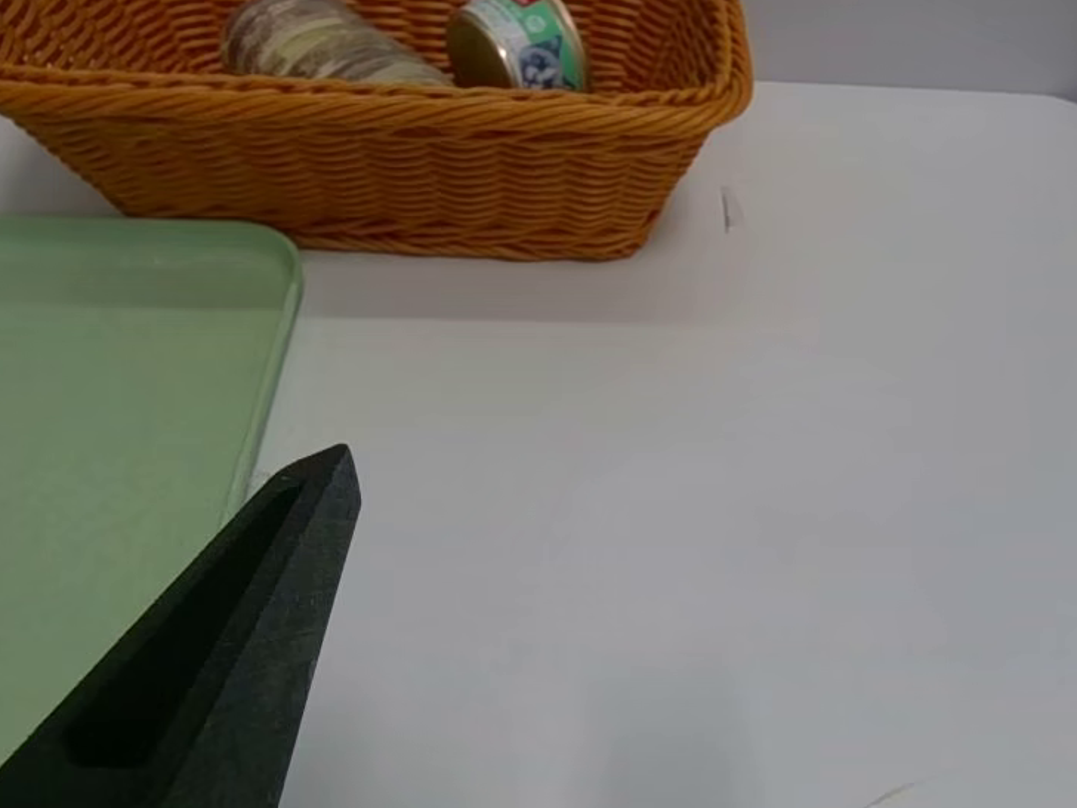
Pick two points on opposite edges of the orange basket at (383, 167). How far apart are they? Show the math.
True size ≈ 25.4 cm
Opposite edges: (8, 118), (733, 118)
Apparent size = 733 - 8 = 725 px
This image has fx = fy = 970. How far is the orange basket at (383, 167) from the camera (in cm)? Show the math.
Depth = focal length * true size / apparent size = 970 * 25.4 / 725 = 34.0 cm
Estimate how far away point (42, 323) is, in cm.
37.0
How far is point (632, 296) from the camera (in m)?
0.410
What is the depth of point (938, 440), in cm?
36.9
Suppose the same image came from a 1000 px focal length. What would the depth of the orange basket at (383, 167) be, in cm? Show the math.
Depth = focal length * true size / apparent size = 1000 * 25.4 / 725 = 35.0 cm
